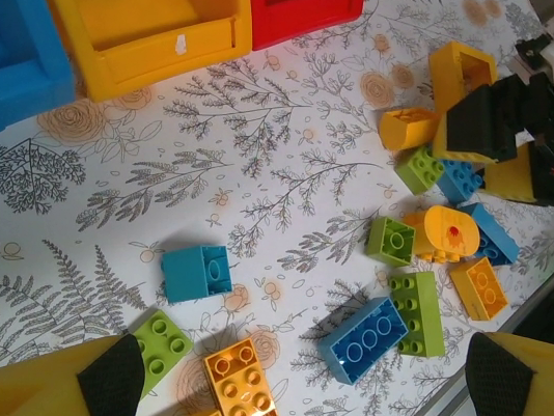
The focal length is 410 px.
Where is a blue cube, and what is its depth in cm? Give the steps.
Location: (197, 272)
Edge pixels: (164, 277), (229, 268)
Apparent size = √((229 - 164)² + (277 - 268)²) = 66 px
True size ≈ 4.2 cm
Depth = focal length · true size / apparent size = 410 · 4.2 / 66 = 26.1 cm
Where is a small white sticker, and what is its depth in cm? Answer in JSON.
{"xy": [181, 46], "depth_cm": 26.3}
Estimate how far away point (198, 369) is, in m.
0.257
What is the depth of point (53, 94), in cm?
21.6
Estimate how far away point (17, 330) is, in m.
0.220
